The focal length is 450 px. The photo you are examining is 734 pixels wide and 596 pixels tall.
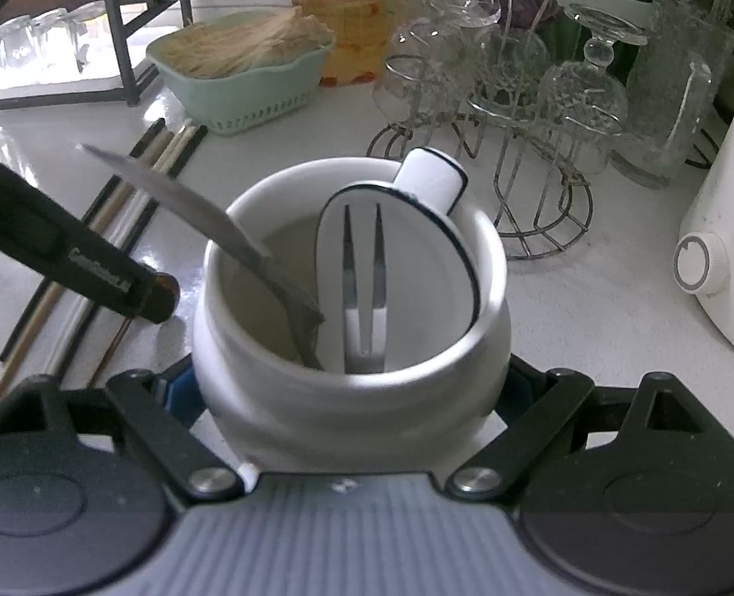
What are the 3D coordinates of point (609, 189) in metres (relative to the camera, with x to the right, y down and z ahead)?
(0.200, -0.083, 0.321)

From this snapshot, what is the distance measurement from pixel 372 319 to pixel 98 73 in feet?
1.471

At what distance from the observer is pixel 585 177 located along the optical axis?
1.058ft

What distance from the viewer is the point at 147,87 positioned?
37.0 centimetres

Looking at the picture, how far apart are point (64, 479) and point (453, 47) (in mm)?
296

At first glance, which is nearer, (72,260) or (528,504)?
(528,504)

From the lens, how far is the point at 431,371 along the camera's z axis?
0.252ft

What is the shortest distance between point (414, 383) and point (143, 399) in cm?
5.0

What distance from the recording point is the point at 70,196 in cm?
27.8

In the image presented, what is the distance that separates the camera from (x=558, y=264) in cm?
26.9

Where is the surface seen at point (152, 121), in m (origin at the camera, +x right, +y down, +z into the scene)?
(-0.190, -0.152, 0.341)

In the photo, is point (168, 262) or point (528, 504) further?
point (168, 262)

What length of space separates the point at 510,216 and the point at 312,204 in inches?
8.19

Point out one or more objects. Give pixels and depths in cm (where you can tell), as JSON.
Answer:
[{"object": "metal knife", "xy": [193, 213]}, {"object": "white-handled fork", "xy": [366, 363], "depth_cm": 9.9}]

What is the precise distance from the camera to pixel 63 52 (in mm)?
360

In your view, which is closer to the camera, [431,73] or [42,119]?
[431,73]

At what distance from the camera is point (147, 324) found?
0.223 metres

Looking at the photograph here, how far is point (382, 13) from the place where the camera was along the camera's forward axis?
0.355 meters
